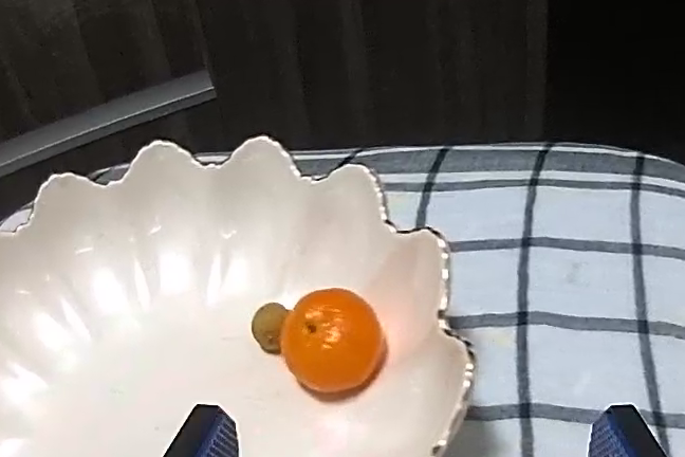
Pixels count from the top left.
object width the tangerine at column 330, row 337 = 4.5 cm
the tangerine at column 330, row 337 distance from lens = 27.2 cm
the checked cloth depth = 33.6 cm
